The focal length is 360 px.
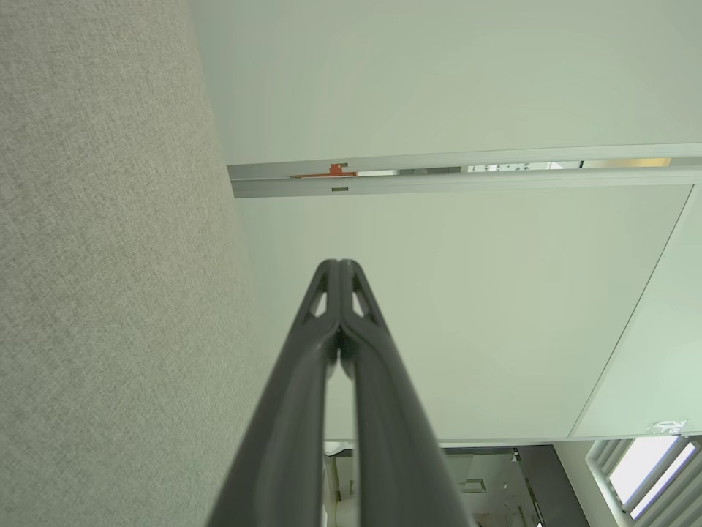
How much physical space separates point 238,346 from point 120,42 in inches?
12.16

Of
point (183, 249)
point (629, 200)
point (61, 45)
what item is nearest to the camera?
point (61, 45)

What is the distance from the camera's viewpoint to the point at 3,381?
0.451 feet

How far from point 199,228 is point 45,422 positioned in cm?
19.2

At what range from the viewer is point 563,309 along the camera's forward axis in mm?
935

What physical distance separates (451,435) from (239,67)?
124.9 cm

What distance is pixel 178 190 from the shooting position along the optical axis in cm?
27.8

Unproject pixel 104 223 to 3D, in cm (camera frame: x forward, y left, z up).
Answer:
(19.5, 14.2, 2.3)

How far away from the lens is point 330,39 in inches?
23.41

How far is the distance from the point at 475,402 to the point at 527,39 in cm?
98.4

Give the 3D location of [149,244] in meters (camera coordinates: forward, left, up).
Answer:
(0.237, 0.139, 0.013)

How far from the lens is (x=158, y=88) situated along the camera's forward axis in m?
0.254

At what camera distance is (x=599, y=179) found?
0.735 m

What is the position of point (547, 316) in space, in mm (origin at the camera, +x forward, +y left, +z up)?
(947, -502, -135)

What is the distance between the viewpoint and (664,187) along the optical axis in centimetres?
74.6

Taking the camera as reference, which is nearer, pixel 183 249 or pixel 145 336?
pixel 145 336

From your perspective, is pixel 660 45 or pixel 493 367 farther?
pixel 493 367

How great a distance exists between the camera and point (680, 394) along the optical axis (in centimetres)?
111.3

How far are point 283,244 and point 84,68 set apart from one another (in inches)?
25.81

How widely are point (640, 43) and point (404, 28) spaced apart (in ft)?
1.302

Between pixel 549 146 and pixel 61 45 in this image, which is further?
pixel 549 146

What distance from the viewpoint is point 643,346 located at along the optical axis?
3.277 ft

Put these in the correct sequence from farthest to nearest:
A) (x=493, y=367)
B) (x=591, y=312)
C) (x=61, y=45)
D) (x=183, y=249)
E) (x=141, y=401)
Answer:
(x=493, y=367), (x=591, y=312), (x=183, y=249), (x=141, y=401), (x=61, y=45)
